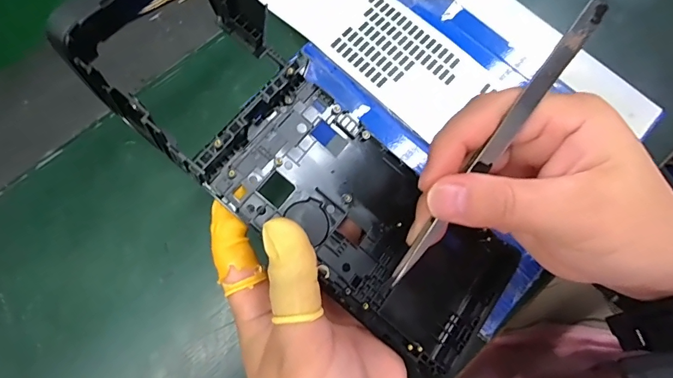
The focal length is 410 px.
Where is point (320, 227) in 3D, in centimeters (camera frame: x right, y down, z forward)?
(-0.8, 1.8, 19.1)

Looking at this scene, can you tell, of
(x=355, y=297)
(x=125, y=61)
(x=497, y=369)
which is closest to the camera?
(x=355, y=297)

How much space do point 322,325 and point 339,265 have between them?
1.43 inches

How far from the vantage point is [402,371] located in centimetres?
18.6

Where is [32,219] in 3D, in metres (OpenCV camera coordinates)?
(-0.189, 0.019, 0.240)

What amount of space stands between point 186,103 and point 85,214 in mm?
94

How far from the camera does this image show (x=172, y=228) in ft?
0.818

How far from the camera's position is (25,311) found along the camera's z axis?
0.755 ft

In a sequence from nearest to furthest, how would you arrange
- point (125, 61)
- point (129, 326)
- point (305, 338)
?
point (305, 338) → point (129, 326) → point (125, 61)

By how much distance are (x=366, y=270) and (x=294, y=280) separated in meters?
0.046

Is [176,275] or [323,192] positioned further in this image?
[176,275]

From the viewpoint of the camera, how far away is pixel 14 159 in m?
0.246

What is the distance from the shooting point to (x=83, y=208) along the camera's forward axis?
244 mm

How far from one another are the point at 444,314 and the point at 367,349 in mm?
42

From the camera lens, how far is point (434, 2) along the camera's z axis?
28.3 centimetres

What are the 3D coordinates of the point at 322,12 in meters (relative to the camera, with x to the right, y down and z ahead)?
(-0.011, -0.123, 0.274)

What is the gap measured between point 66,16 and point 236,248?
0.114 m

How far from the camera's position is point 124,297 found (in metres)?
0.239

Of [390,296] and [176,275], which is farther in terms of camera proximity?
[176,275]

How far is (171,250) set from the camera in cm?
24.6

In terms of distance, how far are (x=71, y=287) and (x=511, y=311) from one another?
26.0 cm

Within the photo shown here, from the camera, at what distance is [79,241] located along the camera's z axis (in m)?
0.242

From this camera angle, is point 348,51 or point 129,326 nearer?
point 129,326
